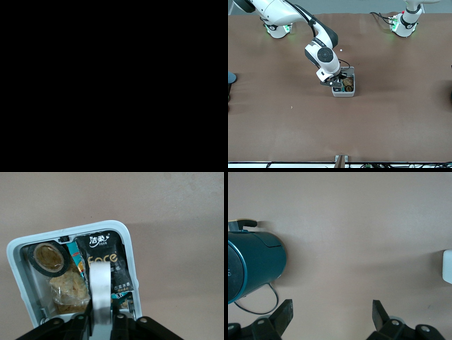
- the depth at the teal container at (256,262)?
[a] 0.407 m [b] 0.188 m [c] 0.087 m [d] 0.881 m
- a
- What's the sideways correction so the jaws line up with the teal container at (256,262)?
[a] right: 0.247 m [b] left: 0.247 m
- b
